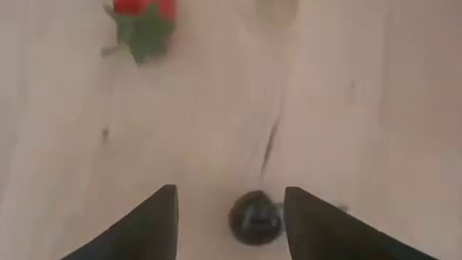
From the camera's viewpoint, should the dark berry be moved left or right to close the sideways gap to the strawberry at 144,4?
Left
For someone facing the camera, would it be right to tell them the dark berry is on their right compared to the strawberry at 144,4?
No
